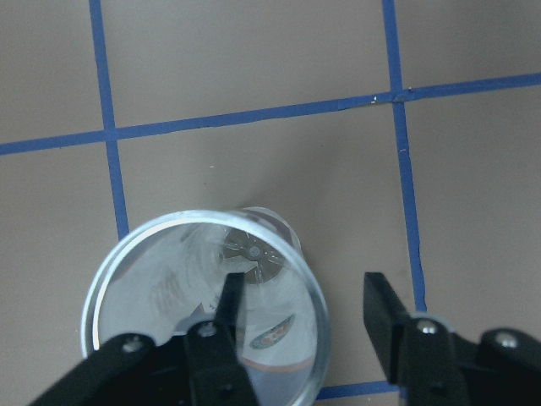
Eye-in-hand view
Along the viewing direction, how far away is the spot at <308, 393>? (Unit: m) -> 0.160 metres
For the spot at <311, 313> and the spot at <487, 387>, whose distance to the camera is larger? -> the spot at <311, 313>
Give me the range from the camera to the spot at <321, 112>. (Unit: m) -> 0.327 metres
